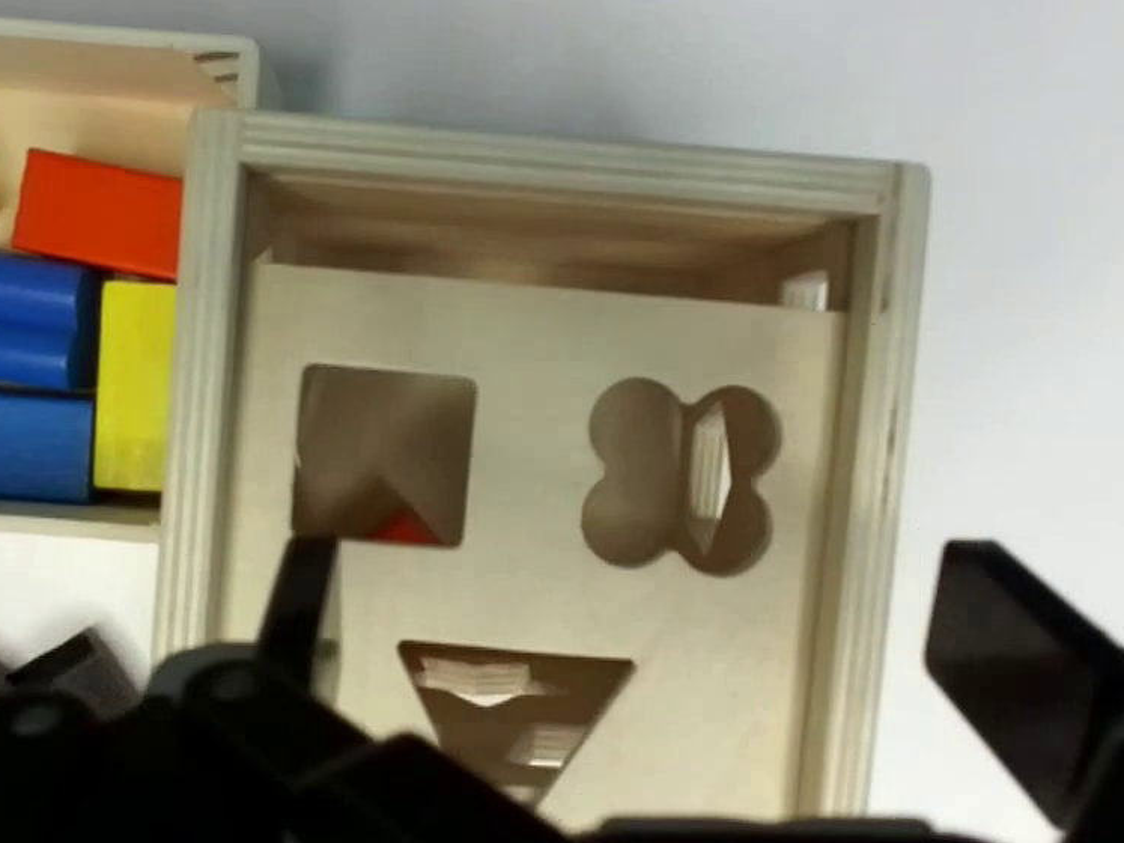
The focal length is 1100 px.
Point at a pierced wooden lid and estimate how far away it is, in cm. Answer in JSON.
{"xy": [527, 506], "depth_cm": 19.4}
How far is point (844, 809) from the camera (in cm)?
18.7
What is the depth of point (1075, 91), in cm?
34.9
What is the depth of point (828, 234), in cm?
19.8
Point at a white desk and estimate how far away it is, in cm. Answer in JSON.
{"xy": [1046, 295], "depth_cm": 35.3}
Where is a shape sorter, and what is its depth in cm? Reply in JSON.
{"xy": [566, 155], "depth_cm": 18.7}
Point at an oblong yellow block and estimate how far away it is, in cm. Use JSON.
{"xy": [137, 384], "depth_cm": 31.0}
